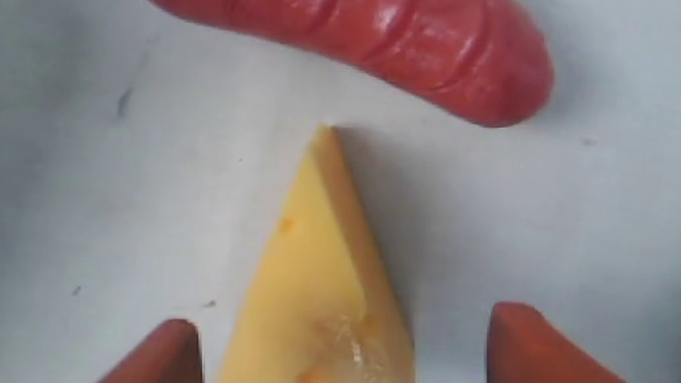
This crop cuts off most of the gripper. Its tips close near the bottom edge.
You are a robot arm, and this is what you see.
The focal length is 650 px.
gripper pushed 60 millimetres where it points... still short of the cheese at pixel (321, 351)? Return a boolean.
False
